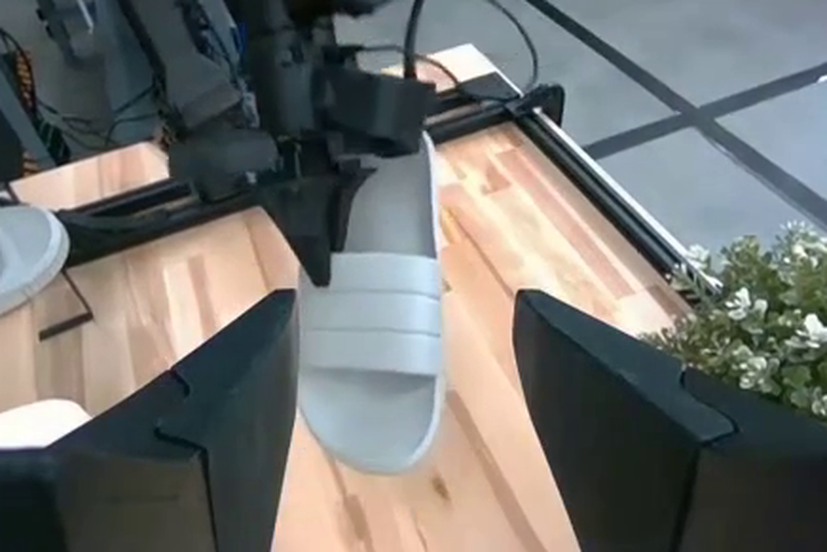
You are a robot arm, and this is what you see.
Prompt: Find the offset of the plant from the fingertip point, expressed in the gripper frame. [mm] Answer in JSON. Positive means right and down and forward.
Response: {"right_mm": 240, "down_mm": 121, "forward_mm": 191}

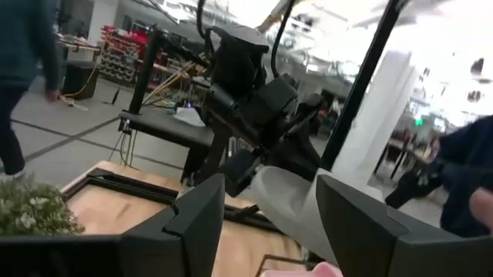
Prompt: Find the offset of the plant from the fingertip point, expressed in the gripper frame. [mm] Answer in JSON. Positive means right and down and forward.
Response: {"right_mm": -323, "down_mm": 163, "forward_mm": 184}

